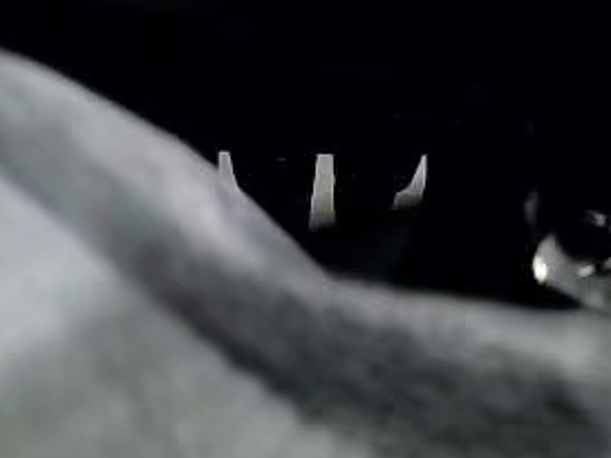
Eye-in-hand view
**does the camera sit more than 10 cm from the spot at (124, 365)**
no

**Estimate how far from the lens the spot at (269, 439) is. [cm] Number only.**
7.1

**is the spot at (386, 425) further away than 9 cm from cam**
no

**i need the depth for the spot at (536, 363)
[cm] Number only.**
7.4

